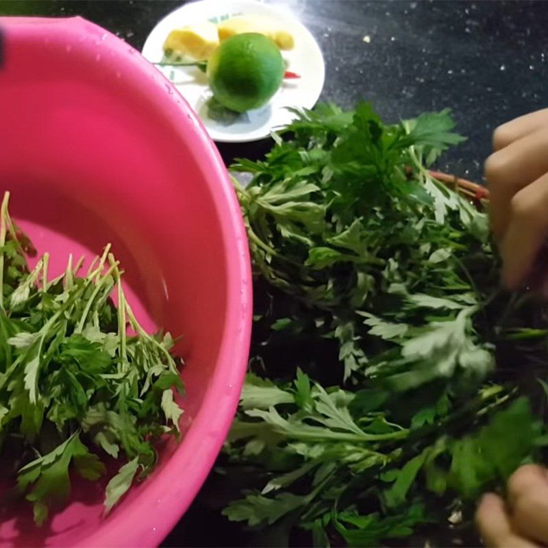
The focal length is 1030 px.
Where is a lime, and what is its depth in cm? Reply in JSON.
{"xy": [245, 71], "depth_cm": 65.7}
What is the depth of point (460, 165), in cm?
68.2
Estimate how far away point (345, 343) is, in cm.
54.6
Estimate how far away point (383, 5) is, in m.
0.752
